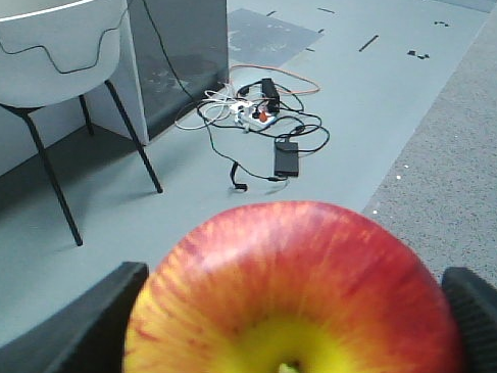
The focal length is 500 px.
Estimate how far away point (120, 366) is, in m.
0.099
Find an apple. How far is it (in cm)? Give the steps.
Position in the image: (291, 319)
Opposite edges: (131, 318), (452, 318)
Size in the image = 452 - 131 = 321 px
Actual size: about 6.3 cm
Depth = focal length * actual size / size in the image = 500 * 6.3 / 321 = 9.8 cm
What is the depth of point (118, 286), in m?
0.105
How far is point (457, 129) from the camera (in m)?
0.857
